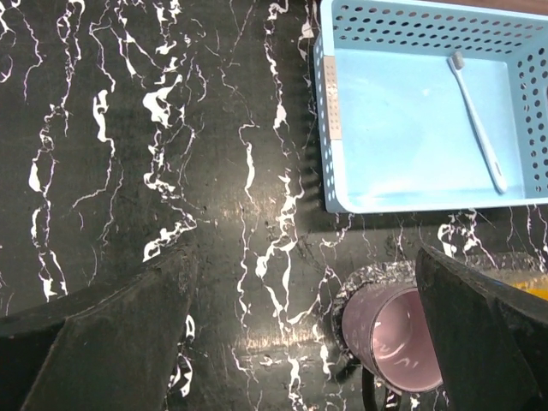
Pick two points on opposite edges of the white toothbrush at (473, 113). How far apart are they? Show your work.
True size ≈ 18.0 cm
Endpoints: (453, 54), (502, 193)
Size in pixels = √((502 - 453)² + (193 - 54)²) = 147 px
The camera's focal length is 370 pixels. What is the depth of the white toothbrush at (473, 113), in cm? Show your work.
Depth = focal length · true size / size in pixels = 370 · 18.0 / 147 = 45.3 cm
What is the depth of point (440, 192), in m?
0.437
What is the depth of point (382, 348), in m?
0.393
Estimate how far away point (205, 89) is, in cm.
38.7
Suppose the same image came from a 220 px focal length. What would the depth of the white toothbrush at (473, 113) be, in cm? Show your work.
Depth = focal length · true size / size in pixels = 220 · 18.0 / 147 = 26.9 cm
